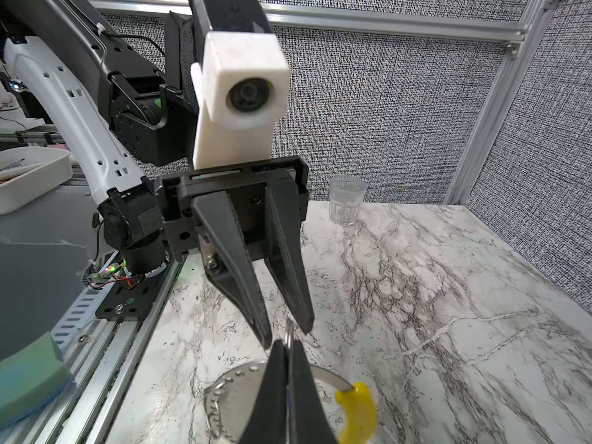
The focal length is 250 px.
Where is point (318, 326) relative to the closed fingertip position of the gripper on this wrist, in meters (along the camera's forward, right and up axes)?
(0.284, 0.036, -0.099)

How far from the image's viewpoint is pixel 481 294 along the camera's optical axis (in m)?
0.453

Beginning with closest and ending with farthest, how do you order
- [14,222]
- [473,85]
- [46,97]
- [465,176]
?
1. [46,97]
2. [14,222]
3. [473,85]
4. [465,176]

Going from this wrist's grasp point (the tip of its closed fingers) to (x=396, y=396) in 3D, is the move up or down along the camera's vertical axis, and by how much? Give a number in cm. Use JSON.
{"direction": "down", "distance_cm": 15.1}

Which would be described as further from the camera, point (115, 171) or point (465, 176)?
point (465, 176)

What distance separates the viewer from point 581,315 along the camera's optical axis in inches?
17.09

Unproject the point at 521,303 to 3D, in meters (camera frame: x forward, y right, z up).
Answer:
(0.444, 0.390, -0.131)

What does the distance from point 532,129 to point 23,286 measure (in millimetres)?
1032

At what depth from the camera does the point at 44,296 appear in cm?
38.0

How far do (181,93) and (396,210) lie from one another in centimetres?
59.5

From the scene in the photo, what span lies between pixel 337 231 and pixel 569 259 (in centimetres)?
44.7

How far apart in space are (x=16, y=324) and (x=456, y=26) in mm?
948

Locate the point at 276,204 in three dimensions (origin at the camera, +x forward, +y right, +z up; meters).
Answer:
(0.150, -0.012, 0.010)

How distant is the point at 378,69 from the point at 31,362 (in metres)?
0.767

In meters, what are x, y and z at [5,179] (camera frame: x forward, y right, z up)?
(0.551, -0.670, 0.091)

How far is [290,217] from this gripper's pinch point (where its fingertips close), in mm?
72

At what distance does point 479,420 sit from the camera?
0.299 m

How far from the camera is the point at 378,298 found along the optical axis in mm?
430

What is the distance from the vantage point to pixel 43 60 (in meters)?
0.291

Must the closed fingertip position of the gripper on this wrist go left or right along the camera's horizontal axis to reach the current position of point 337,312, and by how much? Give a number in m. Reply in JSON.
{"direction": "right", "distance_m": 0.068}

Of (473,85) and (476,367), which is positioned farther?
(473,85)

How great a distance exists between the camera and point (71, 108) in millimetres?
308

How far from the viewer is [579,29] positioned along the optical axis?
479mm

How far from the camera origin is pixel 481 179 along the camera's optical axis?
0.699m

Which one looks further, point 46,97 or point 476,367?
point 476,367

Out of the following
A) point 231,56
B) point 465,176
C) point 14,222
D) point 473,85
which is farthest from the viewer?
point 465,176

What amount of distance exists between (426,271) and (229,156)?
459 mm
